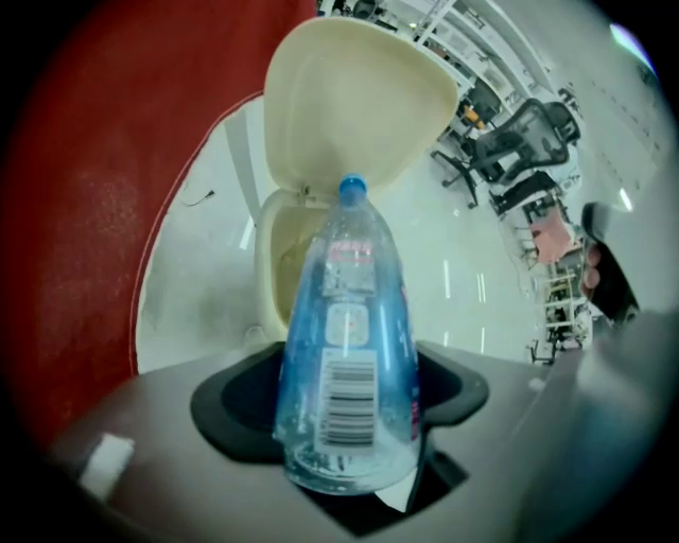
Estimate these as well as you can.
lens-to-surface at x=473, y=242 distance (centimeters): 109.7
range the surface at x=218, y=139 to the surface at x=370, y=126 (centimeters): 115.6
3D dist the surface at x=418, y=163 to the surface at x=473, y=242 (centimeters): 81.4
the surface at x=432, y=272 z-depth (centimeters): 85.8
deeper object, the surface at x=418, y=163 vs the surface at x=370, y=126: surface at x=418, y=163
